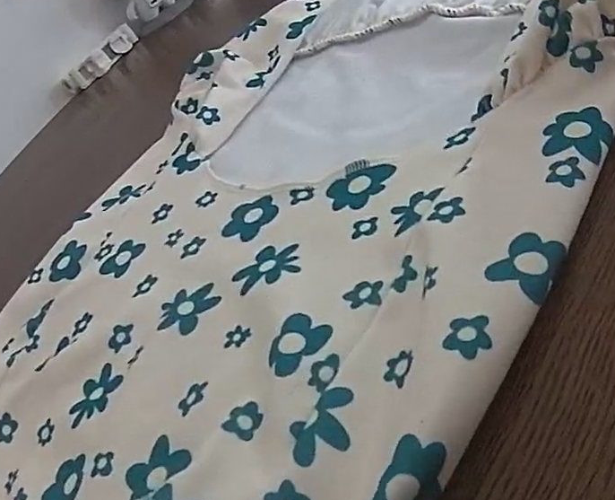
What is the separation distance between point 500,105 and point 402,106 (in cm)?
7.2

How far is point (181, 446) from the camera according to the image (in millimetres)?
229

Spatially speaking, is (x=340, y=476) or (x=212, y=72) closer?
(x=340, y=476)

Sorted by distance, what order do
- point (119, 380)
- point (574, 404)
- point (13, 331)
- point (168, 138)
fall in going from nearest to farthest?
point (574, 404) < point (119, 380) < point (13, 331) < point (168, 138)

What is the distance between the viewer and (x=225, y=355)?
9.93 inches

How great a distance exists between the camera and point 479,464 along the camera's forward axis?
0.170m

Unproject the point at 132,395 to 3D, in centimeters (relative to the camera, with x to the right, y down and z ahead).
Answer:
(-7.3, 5.8, 26.5)

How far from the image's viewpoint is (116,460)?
241mm

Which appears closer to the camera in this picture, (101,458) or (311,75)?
(101,458)

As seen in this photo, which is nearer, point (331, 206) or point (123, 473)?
point (123, 473)

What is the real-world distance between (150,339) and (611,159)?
204 millimetres

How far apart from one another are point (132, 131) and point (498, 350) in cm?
43.6

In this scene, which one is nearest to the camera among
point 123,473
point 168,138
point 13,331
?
point 123,473

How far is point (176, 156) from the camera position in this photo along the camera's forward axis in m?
0.417

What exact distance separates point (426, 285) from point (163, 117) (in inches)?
14.41

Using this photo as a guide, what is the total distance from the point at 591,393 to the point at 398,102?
8.06 inches

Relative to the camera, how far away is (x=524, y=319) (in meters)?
0.185

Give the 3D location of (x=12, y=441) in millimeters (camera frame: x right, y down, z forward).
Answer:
(-146, 86, 293)

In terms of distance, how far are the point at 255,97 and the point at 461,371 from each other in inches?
11.45

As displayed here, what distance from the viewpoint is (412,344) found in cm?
19.9

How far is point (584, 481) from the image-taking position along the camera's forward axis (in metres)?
0.150

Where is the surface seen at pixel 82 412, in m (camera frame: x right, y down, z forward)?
(-0.100, 0.068, 0.277)

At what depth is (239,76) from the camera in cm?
44.6
